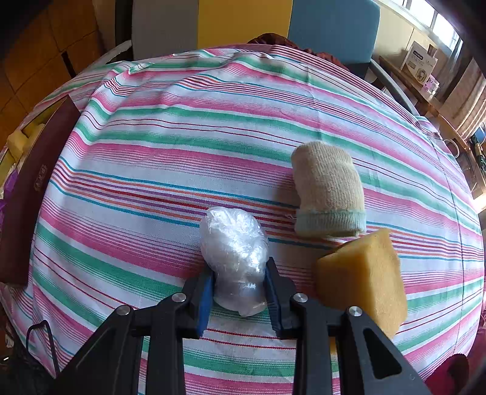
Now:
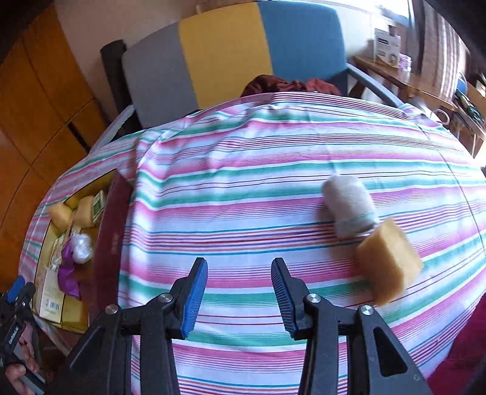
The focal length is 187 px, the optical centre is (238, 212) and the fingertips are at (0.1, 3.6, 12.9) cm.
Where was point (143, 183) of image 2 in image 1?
[88, 113]
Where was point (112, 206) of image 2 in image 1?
[50, 135]
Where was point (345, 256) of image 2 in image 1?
[301, 263]
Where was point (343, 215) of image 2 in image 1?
[313, 202]
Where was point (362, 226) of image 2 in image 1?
[340, 228]
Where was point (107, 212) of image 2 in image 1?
[40, 141]
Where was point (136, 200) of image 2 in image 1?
[73, 131]
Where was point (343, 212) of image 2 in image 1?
[316, 197]
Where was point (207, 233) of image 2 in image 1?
[123, 180]
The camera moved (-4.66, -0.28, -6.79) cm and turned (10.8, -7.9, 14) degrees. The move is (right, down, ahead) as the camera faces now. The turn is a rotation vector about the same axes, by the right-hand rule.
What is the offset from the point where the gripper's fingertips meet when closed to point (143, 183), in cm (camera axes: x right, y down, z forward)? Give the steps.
Match in image 1: (88, 113)
Lens distortion: too large to triangulate
Depth ~ 28.3 cm
Right of the camera ~ -16.1 cm
Down from the camera ~ -4.8 cm
Offset = (right, down, depth) - fingertips = (-16.1, -4.8, 28.3) - (0.1, 3.6, 12.9) = (-16.2, -8.4, 15.4) cm
Would closing now pinch that exact spot? no
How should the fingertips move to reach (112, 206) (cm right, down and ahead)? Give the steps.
Match in image 1: (50, 135)
Lens distortion: too large to triangulate
Depth ~ 23.4 cm
Right of the camera ~ -19.0 cm
Down from the camera ~ -0.9 cm
Offset = (right, down, depth) - fingertips = (-19.0, -0.9, 23.4) - (0.1, 3.6, 12.9) = (-19.1, -4.5, 10.5) cm
Would closing now pinch that exact spot? no
